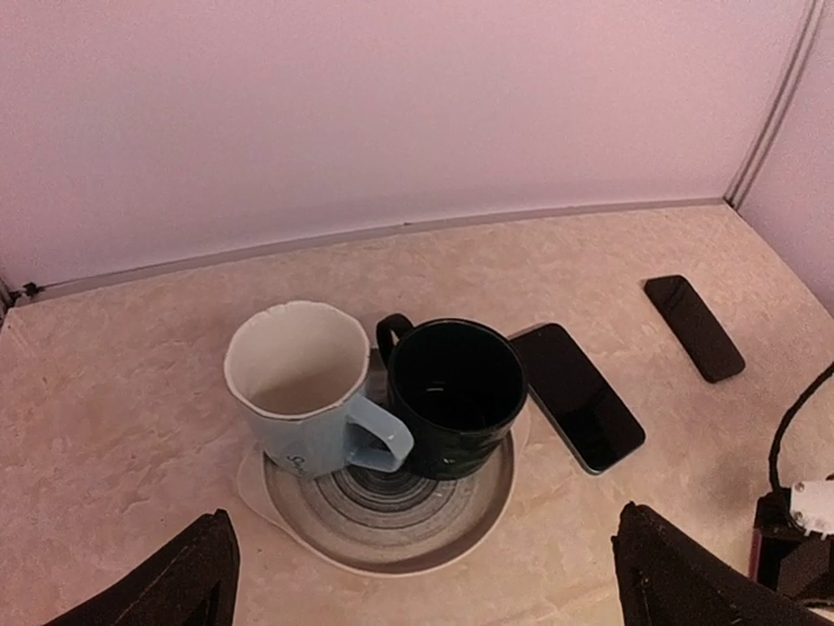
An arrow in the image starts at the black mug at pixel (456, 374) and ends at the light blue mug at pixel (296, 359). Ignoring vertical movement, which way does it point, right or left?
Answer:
left
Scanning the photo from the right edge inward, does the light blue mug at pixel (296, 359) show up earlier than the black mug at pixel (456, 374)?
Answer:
no
